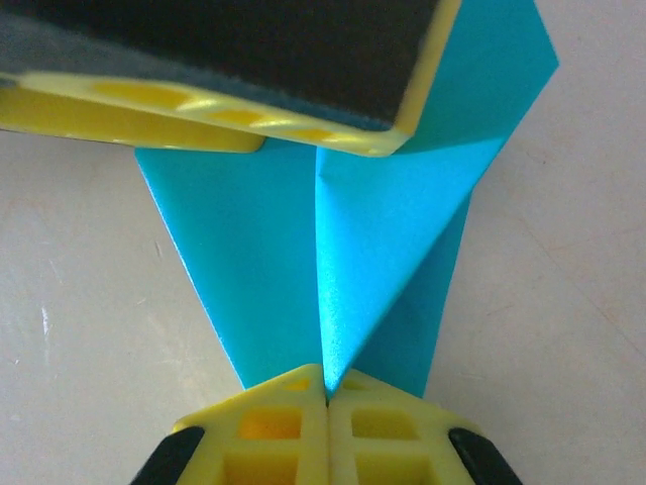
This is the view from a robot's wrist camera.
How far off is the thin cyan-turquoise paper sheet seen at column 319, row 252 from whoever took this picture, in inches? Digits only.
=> 3.4
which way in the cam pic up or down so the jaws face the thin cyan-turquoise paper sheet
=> up
